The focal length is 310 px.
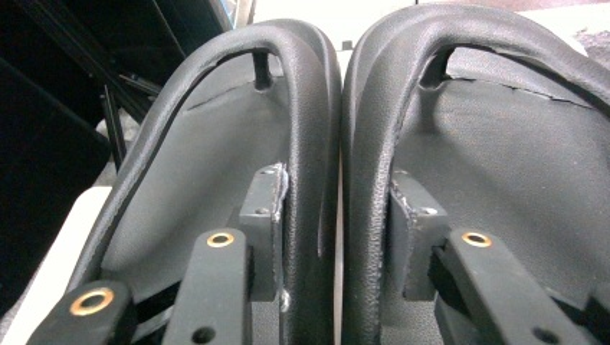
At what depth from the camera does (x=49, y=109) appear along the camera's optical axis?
109.0 centimetres

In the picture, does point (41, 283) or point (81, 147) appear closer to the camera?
point (41, 283)

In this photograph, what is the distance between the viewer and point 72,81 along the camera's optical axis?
1.213 m

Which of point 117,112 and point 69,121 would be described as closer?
point 69,121

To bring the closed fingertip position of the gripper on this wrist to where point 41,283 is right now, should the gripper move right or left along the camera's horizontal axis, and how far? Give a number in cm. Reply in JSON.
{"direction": "left", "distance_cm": 31.8}

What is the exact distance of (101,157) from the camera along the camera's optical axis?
1.274 metres

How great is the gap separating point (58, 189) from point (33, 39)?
52.5 cm

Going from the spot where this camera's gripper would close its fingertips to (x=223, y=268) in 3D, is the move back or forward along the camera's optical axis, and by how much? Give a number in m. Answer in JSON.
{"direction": "back", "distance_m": 0.050}

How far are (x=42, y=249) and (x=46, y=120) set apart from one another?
453 millimetres

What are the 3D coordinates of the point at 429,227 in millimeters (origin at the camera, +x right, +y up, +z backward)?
(30, -13, -74)

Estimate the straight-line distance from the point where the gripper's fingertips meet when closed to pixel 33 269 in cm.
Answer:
138.2

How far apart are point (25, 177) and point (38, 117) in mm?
208

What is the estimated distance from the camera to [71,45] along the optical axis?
112.4 centimetres

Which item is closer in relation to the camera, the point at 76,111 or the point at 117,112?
the point at 76,111

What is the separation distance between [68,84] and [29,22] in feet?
0.724

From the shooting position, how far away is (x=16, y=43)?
103.3cm

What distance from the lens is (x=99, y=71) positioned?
122.4 cm

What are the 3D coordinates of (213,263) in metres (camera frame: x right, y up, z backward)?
(-0.018, -0.019, -0.064)

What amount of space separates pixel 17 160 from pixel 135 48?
0.550 m

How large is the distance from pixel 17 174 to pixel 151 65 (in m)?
0.594

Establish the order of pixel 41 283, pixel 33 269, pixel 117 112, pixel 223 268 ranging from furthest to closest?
1. pixel 117 112
2. pixel 33 269
3. pixel 41 283
4. pixel 223 268

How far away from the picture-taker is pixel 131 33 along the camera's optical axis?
1126 mm

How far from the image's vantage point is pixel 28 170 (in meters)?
1.033

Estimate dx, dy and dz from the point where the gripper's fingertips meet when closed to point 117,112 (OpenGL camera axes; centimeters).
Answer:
(-82.9, 26.7, -125.1)

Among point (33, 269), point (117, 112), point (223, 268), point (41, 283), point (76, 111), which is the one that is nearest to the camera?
point (223, 268)

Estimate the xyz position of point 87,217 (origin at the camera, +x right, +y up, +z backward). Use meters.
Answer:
(-0.280, -0.059, -0.400)

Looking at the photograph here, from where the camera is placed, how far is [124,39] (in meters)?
1.154
